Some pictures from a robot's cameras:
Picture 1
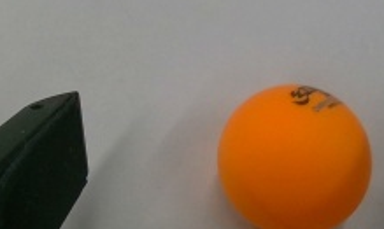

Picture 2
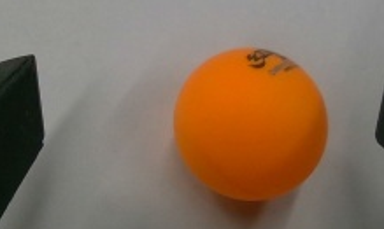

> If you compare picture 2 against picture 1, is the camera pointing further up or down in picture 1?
Up.
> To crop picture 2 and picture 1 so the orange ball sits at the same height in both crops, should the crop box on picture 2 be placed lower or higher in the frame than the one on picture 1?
Higher.
